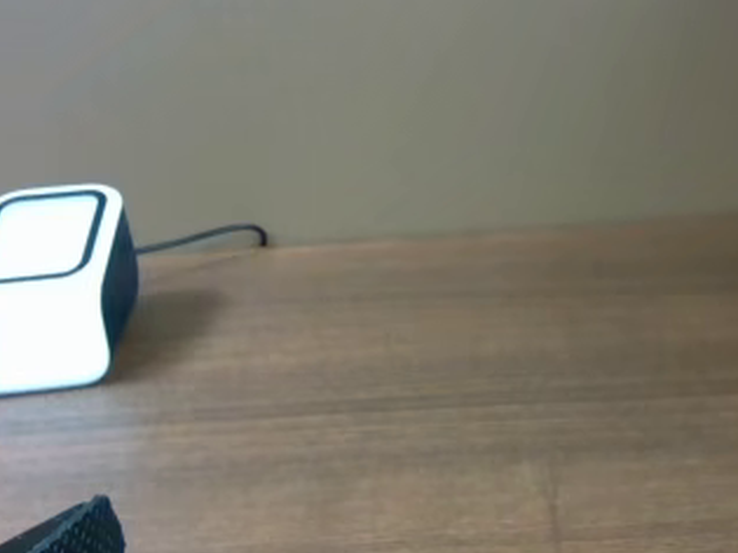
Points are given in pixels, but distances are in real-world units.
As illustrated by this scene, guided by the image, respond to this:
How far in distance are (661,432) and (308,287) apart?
28.3 centimetres

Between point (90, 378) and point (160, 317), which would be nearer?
point (90, 378)

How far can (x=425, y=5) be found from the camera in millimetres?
549

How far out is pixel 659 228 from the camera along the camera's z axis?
0.596 m

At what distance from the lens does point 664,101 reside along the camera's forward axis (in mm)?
567

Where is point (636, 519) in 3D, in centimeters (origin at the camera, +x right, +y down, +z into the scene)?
(11.9, 10.9, 32.7)

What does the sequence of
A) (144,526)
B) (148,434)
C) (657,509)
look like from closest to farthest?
(657,509) → (144,526) → (148,434)

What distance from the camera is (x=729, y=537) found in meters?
0.308

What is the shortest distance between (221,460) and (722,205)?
44.8 centimetres

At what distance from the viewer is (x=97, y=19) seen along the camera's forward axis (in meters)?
0.573

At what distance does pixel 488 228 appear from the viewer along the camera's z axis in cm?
62.7

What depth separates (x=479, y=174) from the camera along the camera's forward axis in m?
0.606

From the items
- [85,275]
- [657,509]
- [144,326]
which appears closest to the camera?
[657,509]

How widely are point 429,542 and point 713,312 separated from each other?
10.18 inches

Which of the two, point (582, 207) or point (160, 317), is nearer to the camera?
point (160, 317)

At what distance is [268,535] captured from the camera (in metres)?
0.351

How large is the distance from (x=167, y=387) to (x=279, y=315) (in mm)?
95

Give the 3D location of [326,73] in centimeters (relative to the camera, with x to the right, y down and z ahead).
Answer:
(-2.9, -15.2, 57.8)

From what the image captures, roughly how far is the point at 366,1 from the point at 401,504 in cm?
36.3

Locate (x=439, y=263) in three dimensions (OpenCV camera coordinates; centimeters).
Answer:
(5.6, -1.0, 58.1)

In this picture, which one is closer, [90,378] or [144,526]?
[144,526]

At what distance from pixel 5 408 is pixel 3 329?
0.047 meters

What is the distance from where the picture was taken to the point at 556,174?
60.1cm
